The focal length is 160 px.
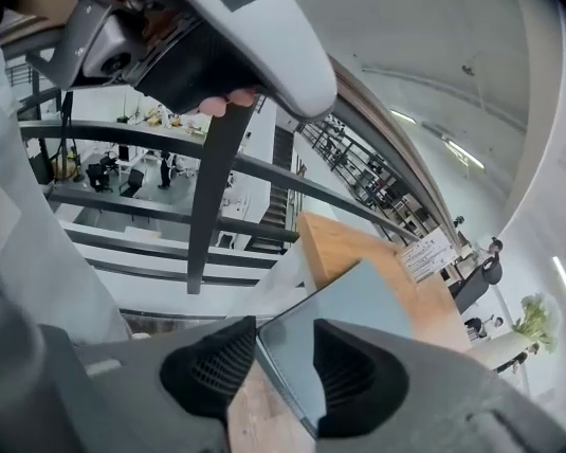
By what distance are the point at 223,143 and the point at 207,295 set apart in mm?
829

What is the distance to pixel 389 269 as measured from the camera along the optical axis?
293 millimetres

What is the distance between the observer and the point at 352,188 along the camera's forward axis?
3223 mm

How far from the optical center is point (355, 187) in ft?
10.655

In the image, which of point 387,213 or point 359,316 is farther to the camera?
point 387,213

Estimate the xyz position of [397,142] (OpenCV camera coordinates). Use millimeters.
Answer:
(257, -195, 297)

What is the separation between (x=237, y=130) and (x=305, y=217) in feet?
0.555

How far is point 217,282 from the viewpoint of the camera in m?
0.677

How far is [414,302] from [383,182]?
315.5 centimetres

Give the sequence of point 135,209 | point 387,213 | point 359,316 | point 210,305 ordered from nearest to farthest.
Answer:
1. point 359,316
2. point 135,209
3. point 210,305
4. point 387,213

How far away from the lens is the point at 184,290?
2.251 ft

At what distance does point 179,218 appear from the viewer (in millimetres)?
336

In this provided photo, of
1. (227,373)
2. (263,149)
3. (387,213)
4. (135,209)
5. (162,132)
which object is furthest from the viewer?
(263,149)

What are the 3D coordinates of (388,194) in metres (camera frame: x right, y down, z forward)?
(2.057, -0.656, 2.778)

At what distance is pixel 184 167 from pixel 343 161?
3.686 metres

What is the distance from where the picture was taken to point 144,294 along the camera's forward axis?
22.25 inches

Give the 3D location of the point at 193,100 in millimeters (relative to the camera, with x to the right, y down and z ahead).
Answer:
(-53, -77, 75)

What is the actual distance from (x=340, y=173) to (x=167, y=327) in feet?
12.814

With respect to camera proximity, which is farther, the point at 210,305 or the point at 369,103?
the point at 210,305

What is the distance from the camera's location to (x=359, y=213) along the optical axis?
0.489 m

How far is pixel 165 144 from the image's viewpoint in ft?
0.758

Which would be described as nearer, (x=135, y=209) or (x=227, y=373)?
(x=227, y=373)

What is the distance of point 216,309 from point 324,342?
0.801m
